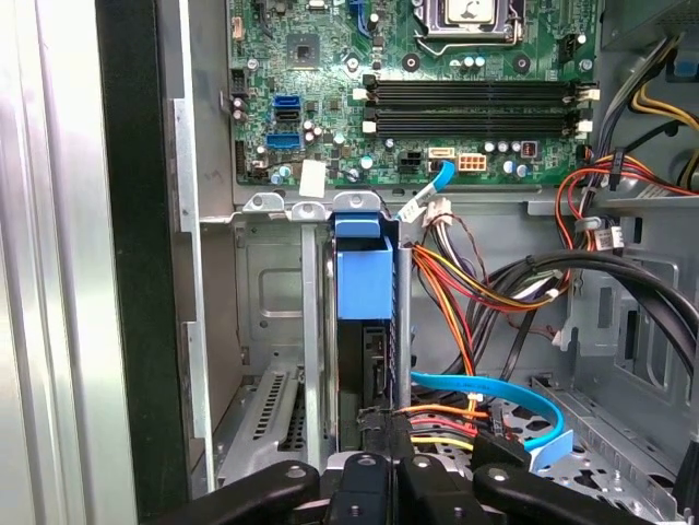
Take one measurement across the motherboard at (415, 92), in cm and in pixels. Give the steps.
Actual size ~ 24.2 cm
Edges: (230, 92), (597, 92)
Size in pixels = 597 - 230 = 367 px
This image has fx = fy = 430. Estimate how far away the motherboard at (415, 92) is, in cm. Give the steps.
Distance from the camera = focal length * actual size / size in pixels = 430 * 24.2 / 367 = 28.4 cm
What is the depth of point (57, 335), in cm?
32.8
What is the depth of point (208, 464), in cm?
16.5
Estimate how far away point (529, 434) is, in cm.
26.4
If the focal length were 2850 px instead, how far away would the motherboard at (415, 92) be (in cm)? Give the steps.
Distance from the camera = focal length * actual size / size in pixels = 2850 * 24.2 / 367 = 187.9 cm
